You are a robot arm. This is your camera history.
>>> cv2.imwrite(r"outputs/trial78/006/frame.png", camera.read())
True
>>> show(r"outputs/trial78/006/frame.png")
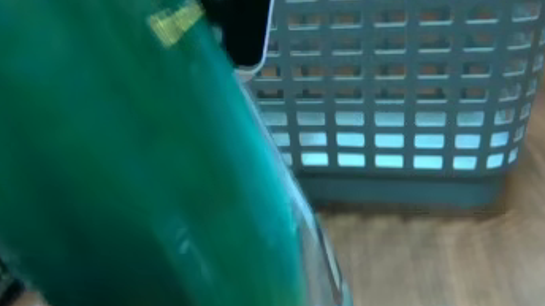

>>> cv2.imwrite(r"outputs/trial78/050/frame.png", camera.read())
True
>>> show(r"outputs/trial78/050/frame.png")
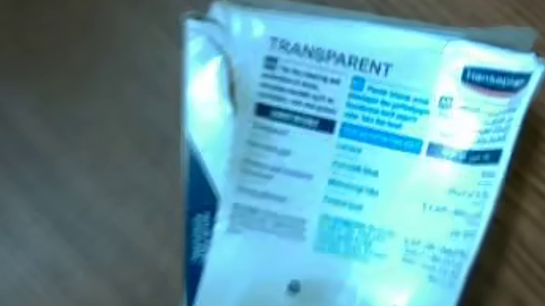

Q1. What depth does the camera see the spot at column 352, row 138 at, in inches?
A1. 4.5 inches

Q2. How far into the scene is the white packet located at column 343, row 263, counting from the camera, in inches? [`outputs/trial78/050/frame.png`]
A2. 4.3 inches

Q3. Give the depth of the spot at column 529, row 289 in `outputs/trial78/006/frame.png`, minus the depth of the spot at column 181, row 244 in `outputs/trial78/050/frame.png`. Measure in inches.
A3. 9.2 inches

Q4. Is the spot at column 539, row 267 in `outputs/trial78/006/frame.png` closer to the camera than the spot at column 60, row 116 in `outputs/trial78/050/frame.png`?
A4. no

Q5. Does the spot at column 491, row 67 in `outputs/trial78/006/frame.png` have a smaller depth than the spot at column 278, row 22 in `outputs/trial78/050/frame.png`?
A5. no

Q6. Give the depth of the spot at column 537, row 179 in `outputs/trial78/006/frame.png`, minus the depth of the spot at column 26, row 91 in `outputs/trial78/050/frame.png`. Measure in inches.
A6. 14.7 inches

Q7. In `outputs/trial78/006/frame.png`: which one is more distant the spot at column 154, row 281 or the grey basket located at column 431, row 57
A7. the grey basket located at column 431, row 57

